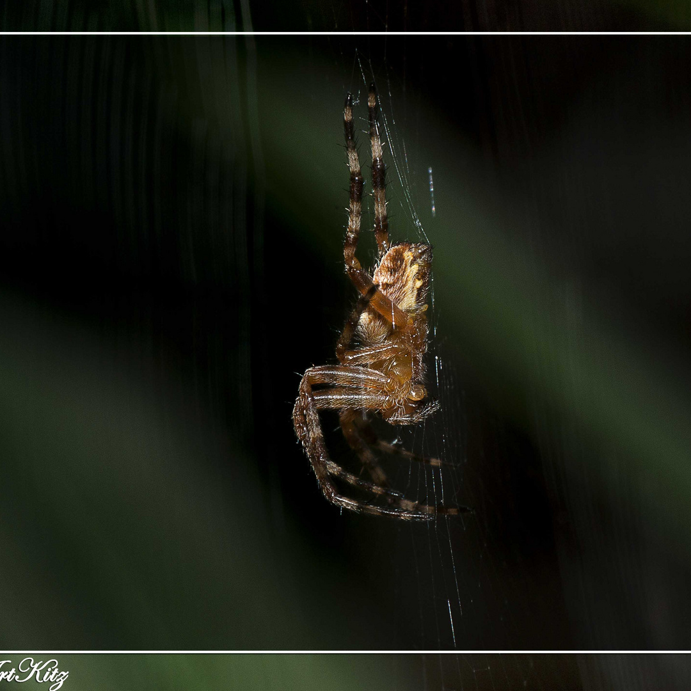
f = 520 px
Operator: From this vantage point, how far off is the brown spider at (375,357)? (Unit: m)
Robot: 0.025 metres.
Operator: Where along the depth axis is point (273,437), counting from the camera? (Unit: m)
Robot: 0.028 metres.
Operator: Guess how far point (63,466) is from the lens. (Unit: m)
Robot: 0.025 metres.
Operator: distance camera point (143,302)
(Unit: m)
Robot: 0.025 metres.
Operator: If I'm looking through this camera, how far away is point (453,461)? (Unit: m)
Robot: 0.030 metres.
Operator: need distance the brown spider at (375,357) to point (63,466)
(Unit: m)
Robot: 0.016 metres.
